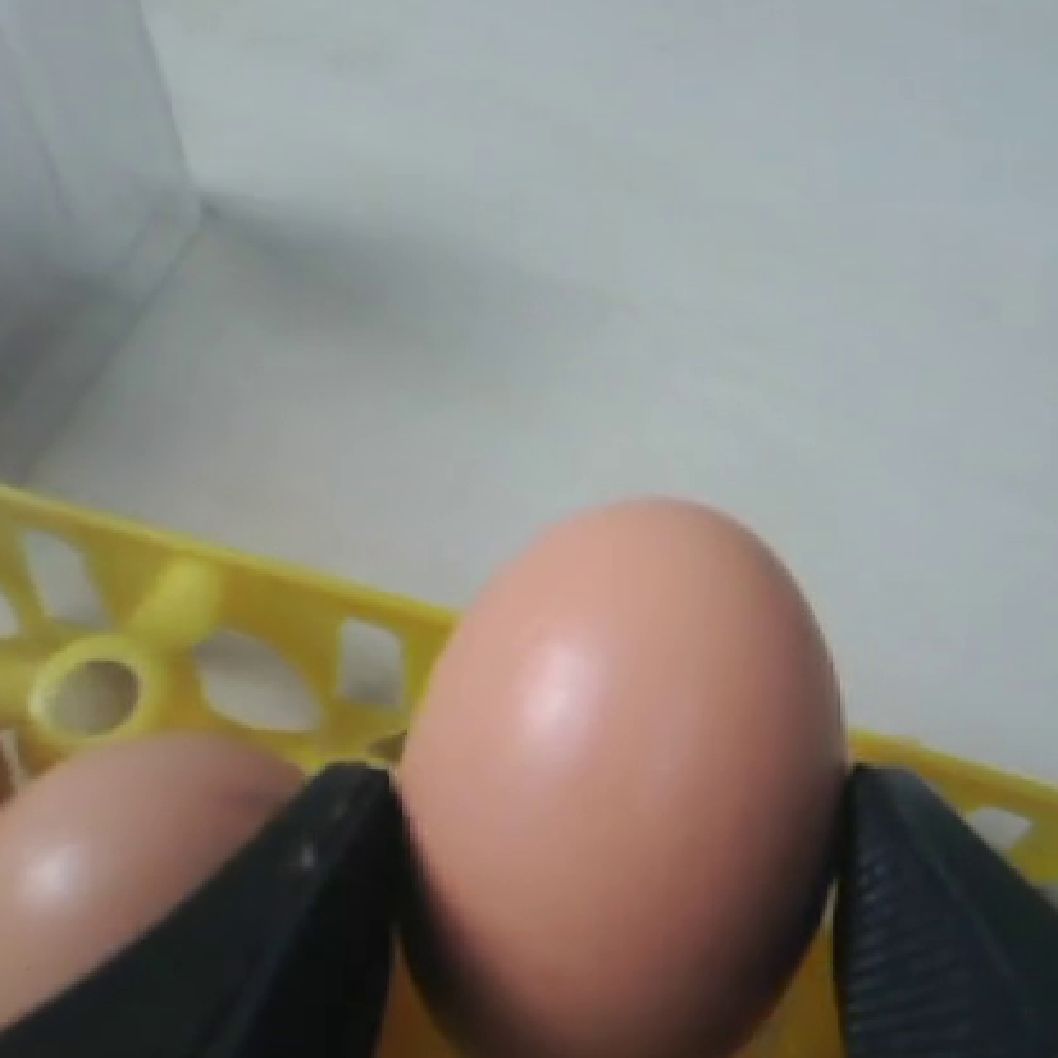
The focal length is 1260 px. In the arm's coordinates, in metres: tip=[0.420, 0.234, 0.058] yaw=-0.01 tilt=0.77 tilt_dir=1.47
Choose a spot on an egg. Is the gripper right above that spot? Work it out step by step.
Egg: at (621, 728)
Spot straight below the gripper: (624, 851)
Gap right in the image ≈ -0.002 m
Gap up in the image ≈ 0.006 m
Image right, in the arm's axes = (cos(yaw), sin(yaw)) = (cos(-0.01), sin(-0.01)) = (1.000, -0.010)
Image up, in the arm's axes = (-sin(yaw), cos(yaw)) = (0.010, 1.000)
Move = gap right × image right + gap up × image up = -0.002 × (1.000, -0.010) + 0.006 × (0.010, 1.000) = (-0.002, 0.006) m
Target = tip + move = (0.420, 0.234) + (-0.002, 0.006) = (0.418, 0.240) m
Length of the move = √((-0.002)² + 0.006²) = 0.006 m
Lined up (within 0.02 m)? 0.006 < 0.02, so yes
